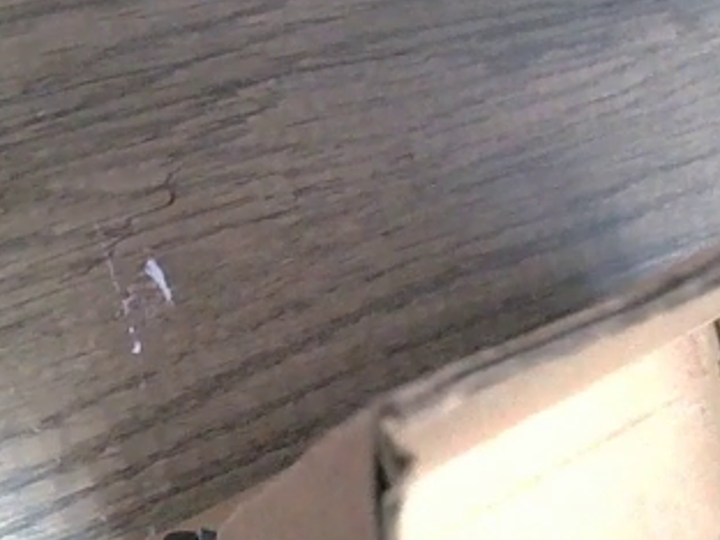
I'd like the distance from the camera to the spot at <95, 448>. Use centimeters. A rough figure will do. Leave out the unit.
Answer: 21
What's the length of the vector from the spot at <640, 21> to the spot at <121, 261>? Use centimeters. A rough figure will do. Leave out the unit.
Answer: 19
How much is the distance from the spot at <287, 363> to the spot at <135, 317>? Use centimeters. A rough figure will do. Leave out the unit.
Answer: 4
